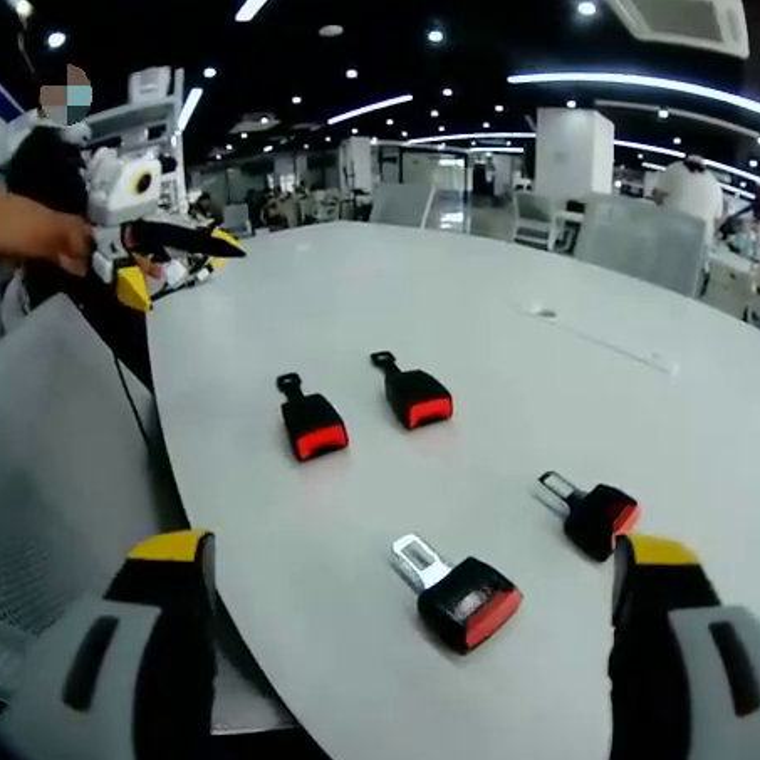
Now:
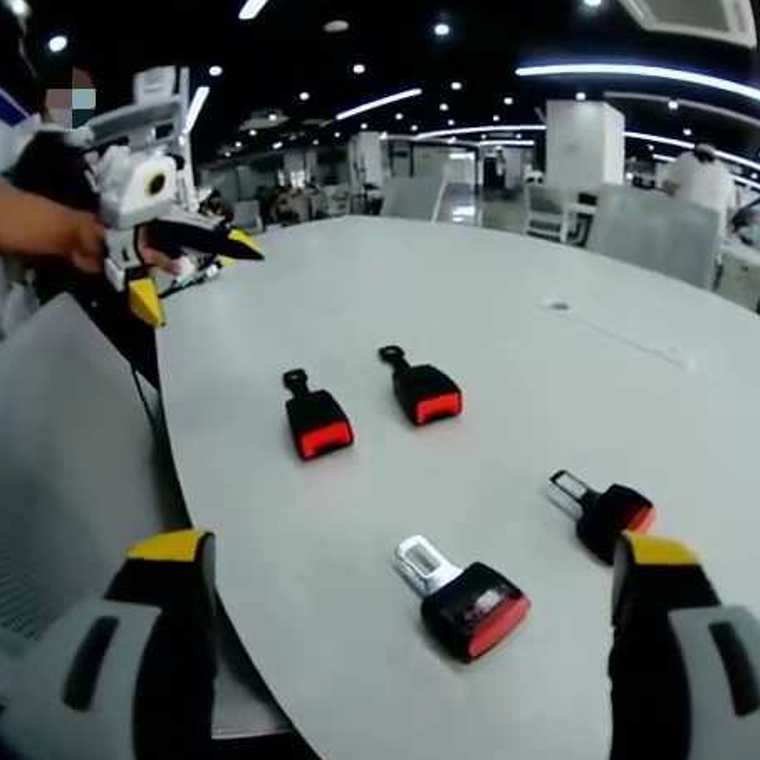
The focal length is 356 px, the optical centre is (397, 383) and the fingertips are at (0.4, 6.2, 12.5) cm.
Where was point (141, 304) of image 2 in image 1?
[129, 290]
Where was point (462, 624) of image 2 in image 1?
[457, 617]
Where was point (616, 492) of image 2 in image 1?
[602, 491]
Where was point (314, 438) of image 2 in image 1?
[310, 440]
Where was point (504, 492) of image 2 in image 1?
[493, 493]
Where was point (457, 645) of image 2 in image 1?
[453, 636]
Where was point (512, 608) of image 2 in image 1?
[505, 600]
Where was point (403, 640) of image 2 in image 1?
[401, 634]
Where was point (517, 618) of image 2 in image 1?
[511, 610]
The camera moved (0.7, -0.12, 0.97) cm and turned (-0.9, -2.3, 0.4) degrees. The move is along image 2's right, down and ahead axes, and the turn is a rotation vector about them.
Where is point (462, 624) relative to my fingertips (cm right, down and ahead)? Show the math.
Match in image 1: (457, 617)
Lens distortion: too large to triangulate
Depth by eye ≈ 15.3 cm
Right of the camera ≈ 3.4 cm
Down from the camera ≈ 12.6 cm
Offset = (right, down, depth) − fingertips = (3.4, 12.6, 15.3) − (0.4, 6.2, 12.5) = (3.0, 6.4, 2.8) cm
Between the fingers? no
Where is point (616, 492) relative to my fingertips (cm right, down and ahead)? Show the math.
Match in image 1: (602, 491)
Lens distortion: too large to triangulate
Depth by eye ≈ 21.2 cm
Right of the camera ≈ 15.7 cm
Down from the camera ≈ 7.8 cm
Offset = (right, down, depth) − fingertips = (15.7, 7.8, 21.2) − (0.4, 6.2, 12.5) = (15.3, 1.6, 8.7) cm
Between the fingers? no
